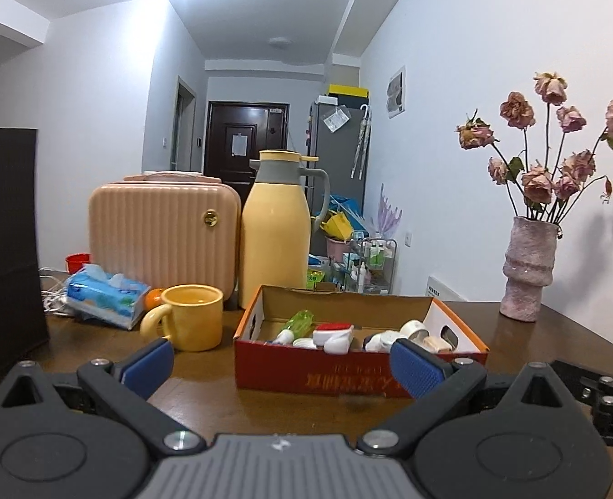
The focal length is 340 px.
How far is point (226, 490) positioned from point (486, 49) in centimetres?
160.0

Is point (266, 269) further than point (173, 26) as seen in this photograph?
No

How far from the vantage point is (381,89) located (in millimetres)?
2695

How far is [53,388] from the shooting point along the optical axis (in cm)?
6.5

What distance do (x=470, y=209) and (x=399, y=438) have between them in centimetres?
149.8

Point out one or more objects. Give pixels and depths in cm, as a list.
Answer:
- yellow mug [193,318]: 45.7 cm
- yellow thermos jug [277,236]: 62.3 cm
- pink case [163,231]: 58.8 cm
- open red cardboard box [321,374]: 38.5 cm
- tissue pack [107,295]: 48.3 cm
- green bottle [299,320]: 55.9 cm

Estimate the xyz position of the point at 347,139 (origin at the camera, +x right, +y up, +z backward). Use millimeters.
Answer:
(397, 1039, -3108)

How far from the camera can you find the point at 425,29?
1701 millimetres

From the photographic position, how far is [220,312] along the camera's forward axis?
49.8 cm

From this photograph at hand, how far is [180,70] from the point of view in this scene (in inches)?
125.49

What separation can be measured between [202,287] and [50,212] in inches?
116.08

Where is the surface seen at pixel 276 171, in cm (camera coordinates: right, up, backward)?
(-5.6, 14.5, -62.2)

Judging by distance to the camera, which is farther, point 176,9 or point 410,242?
point 176,9

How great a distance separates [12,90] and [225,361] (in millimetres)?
3786

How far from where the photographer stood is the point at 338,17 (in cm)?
283.8

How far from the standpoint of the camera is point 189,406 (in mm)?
344

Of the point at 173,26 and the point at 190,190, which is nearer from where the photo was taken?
the point at 190,190

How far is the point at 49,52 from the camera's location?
7.165 feet
